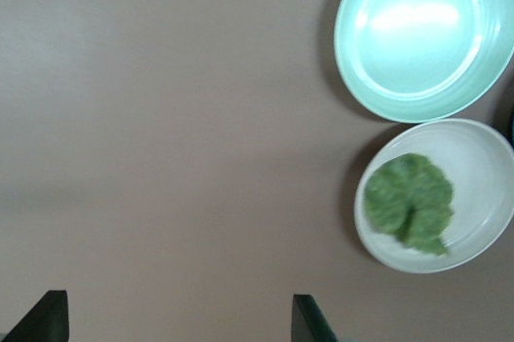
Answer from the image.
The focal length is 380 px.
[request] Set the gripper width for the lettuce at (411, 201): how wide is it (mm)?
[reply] about 111 millimetres
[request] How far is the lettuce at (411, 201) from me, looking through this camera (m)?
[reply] about 0.467 metres
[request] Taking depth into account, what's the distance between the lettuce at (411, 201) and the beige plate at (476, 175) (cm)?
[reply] about 8.7 centimetres
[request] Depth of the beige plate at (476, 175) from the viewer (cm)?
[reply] about 46.7 centimetres
